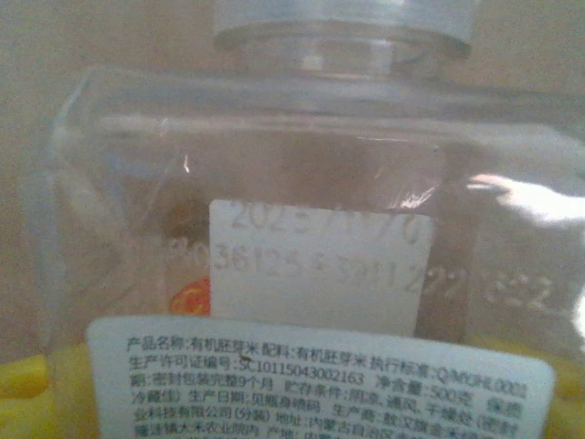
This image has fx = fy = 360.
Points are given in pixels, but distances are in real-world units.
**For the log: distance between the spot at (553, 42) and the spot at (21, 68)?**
51.2 cm.

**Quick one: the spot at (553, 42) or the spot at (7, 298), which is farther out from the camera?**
The spot at (553, 42).

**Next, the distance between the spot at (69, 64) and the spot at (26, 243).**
16.8 cm.

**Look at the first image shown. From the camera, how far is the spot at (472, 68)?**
34.2 cm.

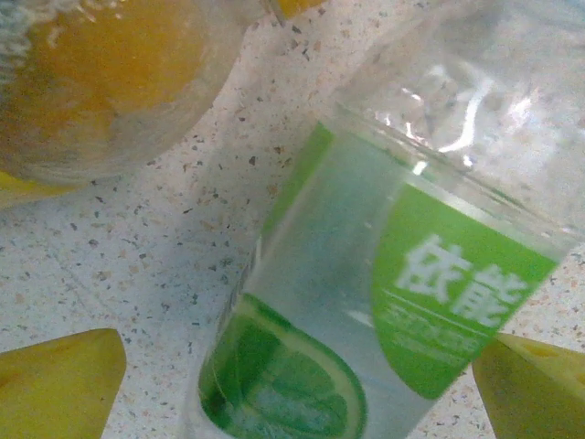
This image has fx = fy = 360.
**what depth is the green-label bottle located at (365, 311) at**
6.8 cm.

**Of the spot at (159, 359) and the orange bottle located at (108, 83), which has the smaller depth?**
The orange bottle located at (108, 83).

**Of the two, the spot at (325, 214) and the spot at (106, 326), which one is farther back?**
The spot at (106, 326).

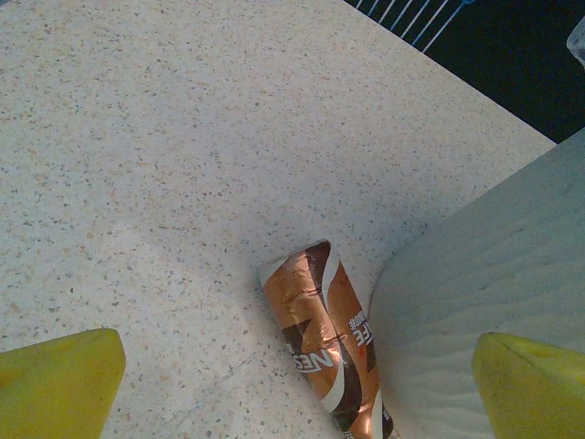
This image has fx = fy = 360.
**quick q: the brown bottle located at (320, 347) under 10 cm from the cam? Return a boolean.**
False

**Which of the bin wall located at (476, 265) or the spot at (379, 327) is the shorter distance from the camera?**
The bin wall located at (476, 265).

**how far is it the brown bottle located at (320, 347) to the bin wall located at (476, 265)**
10.7 cm.

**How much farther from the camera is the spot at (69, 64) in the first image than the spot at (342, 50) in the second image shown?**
22.1 cm.

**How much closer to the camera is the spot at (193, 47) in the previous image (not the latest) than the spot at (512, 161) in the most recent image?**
38.6 cm.

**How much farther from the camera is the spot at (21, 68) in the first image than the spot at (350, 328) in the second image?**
25.5 cm.

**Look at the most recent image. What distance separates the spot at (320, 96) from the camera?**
38.9 cm.

